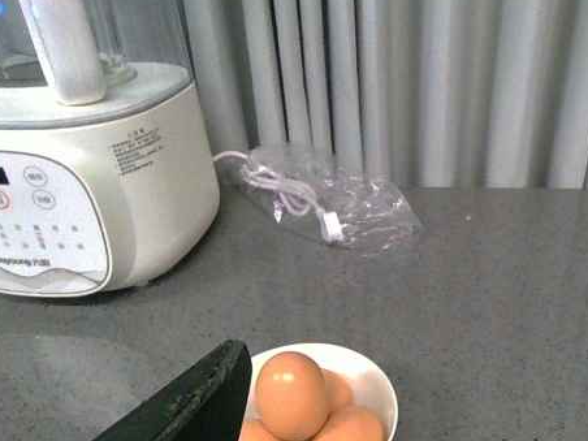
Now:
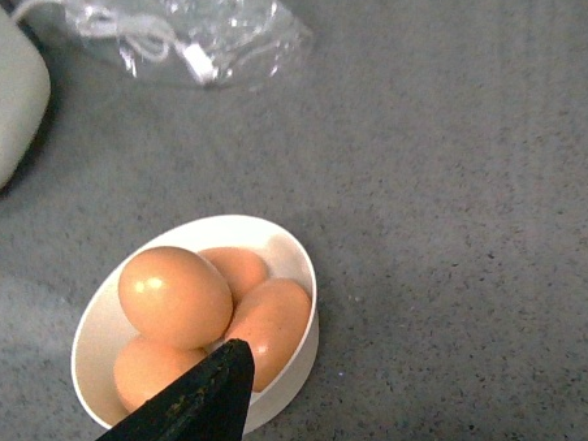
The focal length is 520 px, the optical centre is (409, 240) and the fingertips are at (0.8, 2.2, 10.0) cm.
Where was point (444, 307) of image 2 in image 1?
out of view
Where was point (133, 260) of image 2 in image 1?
[278, 355]
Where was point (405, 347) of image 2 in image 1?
out of view
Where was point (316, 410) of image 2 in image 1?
out of view
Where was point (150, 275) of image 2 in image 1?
[285, 371]
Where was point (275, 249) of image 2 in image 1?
[364, 382]
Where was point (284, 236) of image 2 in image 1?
[377, 373]
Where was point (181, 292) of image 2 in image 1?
[300, 392]
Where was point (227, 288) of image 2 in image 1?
[328, 400]
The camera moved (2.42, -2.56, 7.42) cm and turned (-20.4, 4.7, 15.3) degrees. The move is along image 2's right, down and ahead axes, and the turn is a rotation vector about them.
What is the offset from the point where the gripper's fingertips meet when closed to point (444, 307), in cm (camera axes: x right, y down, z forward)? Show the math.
In image 1: out of view, so can't triangulate
Depth by eye ≈ 27.7 cm
Right of the camera = (x − centre x) × depth / focal length = (444 − 409) × 27.7 / 520 = 1.9 cm
Down from the camera = (y − centre y) × depth / focal length = (307 − 240) × 27.7 / 520 = 3.6 cm
Offset = (right, down, depth) − fingertips = (1.9, 3.6, 27.7) − (0.8, 2.2, 10.0) = (1.1, 1.4, 17.7) cm
Between the fingers? no
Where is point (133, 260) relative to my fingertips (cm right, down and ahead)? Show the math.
In image 1: (278, 355)
Lens distortion: small
With the camera's turn undone = (278, 355) rotated by (20.4, -4.7, -15.3) degrees = (246, 206)
Parallax in x = 246 − 133 = 113 px
Pixels from centre = 246 − 409 = -163 px
Depth = (focal length × move right − pixels from centre × move ahead) / parallax = (520 × 2.42 − (-163) × 7.42) / 113 = (1258.4 − (-1209.46)) / 113 = 2467.86 / 113 = 21.8 cm
Right of the camera = (x − centre x) × depth / focal length = (133 − 409) × 21.8 / 520 = -11.6 cm
Down from the camera = (y − centre y) × depth / focal length = (260 − 240) × 21.8 / 520 = 0.8 cm
Offset = (right, down, depth) − fingertips = (-11.6, 0.8, 21.8) − (0.8, 2.2, 10.0) = (-12.4, -1.4, 11.8) cm
Between the fingers? no
